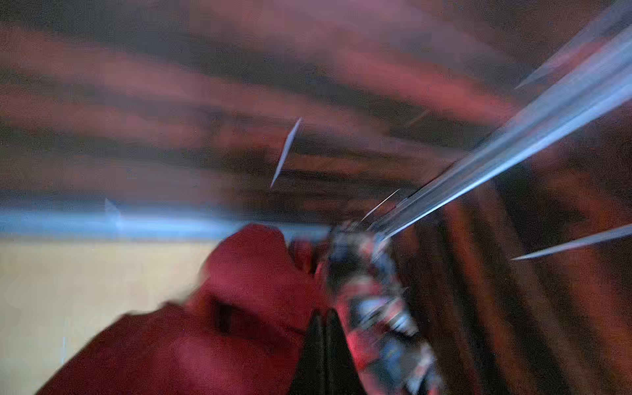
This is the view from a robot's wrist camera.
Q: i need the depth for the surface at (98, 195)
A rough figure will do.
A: approx. 11 inches
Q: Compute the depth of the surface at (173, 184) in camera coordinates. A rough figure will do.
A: approx. 11 inches
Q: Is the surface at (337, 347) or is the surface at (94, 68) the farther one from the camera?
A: the surface at (94, 68)
